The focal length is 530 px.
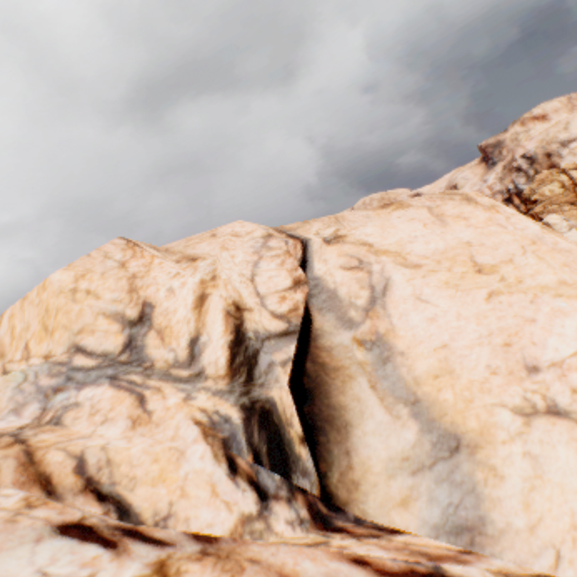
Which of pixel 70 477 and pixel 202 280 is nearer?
pixel 70 477

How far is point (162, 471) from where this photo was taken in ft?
20.3

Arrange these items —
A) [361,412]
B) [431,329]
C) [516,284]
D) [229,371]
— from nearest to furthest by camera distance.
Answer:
[229,371] < [361,412] < [431,329] < [516,284]

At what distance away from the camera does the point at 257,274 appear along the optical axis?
33.2 feet

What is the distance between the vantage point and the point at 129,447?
6.29m

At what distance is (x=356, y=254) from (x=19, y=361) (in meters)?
7.11

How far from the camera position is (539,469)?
887 cm

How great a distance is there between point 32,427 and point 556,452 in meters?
7.70

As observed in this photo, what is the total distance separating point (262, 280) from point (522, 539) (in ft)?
18.1

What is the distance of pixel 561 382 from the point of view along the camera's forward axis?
9.84 m

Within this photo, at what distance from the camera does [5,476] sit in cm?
552

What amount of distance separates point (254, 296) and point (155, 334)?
1.96 m

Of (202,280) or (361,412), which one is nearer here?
(202,280)

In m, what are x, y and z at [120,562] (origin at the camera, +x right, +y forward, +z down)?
(-1.24, 4.17, 1.98)

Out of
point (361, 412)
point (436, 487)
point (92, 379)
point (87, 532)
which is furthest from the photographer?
point (361, 412)

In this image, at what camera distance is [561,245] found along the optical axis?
13.0 m

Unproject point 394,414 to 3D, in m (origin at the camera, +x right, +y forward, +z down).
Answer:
(1.73, 9.38, 2.03)

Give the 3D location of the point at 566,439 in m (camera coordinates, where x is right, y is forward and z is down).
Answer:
(4.36, 9.13, 2.31)

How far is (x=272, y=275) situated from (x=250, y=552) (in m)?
6.02

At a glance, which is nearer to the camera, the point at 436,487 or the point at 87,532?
the point at 87,532

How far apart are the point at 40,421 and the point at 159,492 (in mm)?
2062

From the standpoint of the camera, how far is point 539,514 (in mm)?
8518

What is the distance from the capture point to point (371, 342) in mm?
10376
